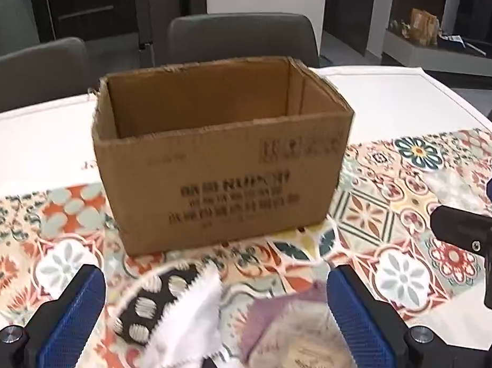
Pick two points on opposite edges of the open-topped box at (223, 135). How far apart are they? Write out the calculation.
Real size ≈ 20.9 cm
Edges: (214, 61), (238, 241)
Apparent size = sqrt((238 - 214)^2 + (241 - 61)^2) = 182 px
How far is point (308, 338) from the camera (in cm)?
23.4
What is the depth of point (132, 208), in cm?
29.2
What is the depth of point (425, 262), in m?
0.324
